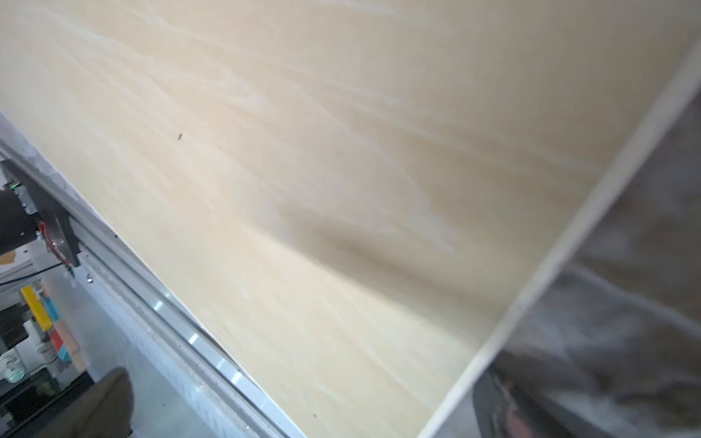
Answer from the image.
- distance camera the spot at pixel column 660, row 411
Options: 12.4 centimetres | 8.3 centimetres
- 8.3 centimetres
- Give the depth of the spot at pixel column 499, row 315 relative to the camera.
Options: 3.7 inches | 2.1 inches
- 3.7 inches
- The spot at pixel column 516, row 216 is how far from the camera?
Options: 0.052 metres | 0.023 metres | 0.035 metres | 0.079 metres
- 0.079 metres
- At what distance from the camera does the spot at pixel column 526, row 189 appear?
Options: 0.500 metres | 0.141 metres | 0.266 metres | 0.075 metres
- 0.075 metres
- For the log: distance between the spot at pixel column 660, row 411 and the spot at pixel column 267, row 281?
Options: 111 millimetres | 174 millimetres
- 111 millimetres
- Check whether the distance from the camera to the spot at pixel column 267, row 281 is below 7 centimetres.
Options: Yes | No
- No
